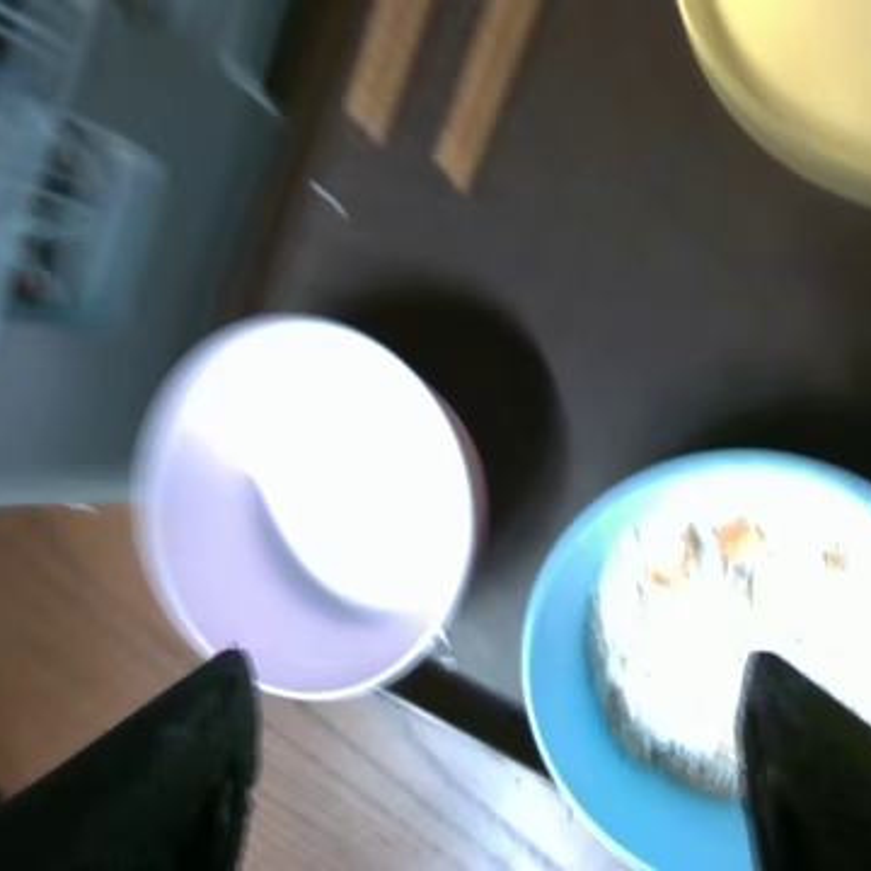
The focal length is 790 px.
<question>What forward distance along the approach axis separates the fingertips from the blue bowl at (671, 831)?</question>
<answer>~9.6cm</answer>
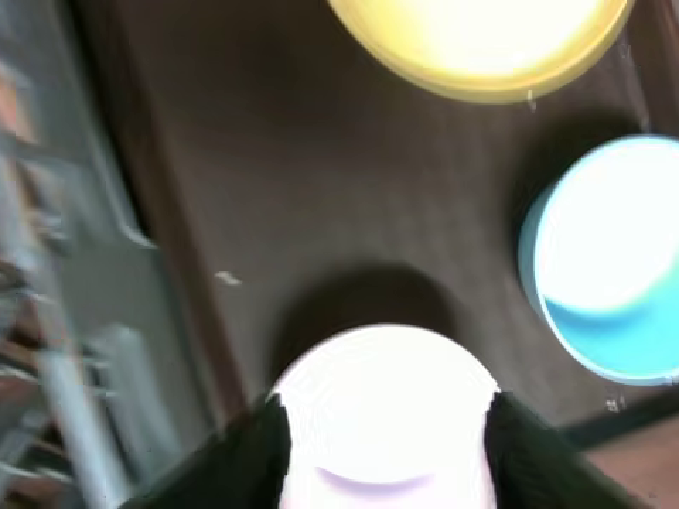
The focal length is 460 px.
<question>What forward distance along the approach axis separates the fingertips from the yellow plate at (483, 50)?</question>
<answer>~20.8cm</answer>
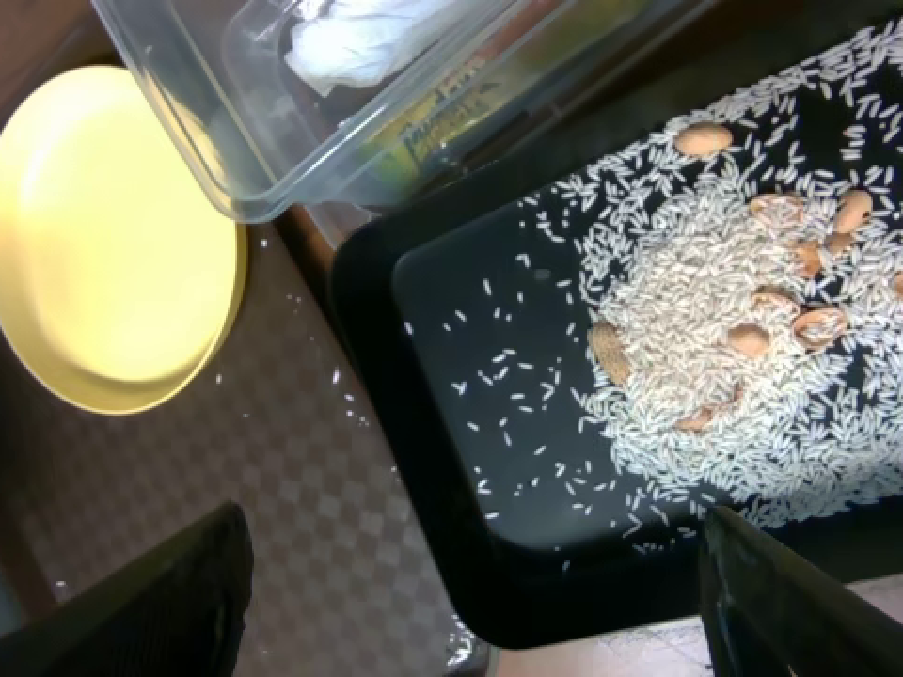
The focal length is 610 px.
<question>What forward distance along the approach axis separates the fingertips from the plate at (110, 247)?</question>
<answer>~26.2cm</answer>
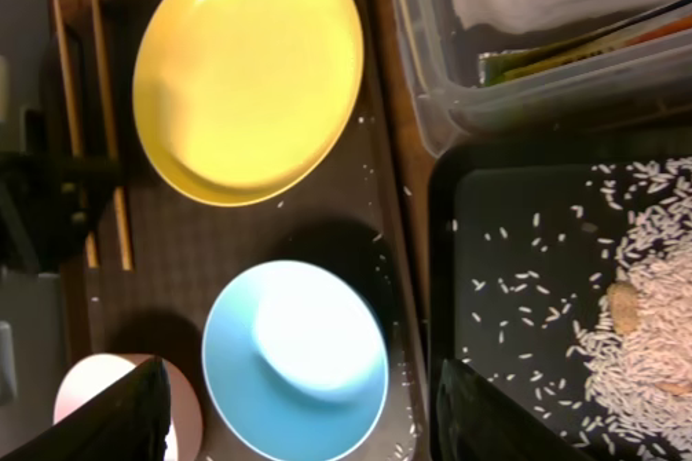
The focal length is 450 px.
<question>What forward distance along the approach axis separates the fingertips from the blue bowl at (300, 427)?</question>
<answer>~13.5cm</answer>
